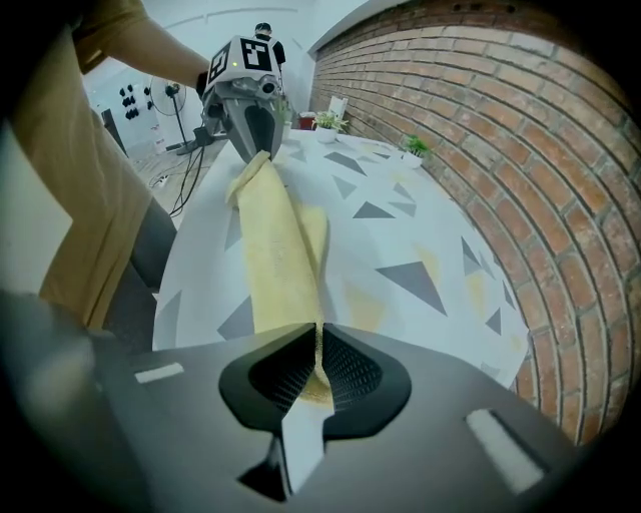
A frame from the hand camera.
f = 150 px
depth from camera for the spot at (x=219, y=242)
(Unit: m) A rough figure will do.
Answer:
0.16 metres.
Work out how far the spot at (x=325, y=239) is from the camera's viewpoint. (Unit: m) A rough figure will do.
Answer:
0.18 metres.
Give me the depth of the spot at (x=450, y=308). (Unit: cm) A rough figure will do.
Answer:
16 centimetres.
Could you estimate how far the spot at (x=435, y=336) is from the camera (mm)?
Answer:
135 millimetres.
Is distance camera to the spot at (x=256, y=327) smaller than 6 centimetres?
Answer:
No.
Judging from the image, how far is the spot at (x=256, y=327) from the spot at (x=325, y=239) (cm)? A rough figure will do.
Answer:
12 centimetres.
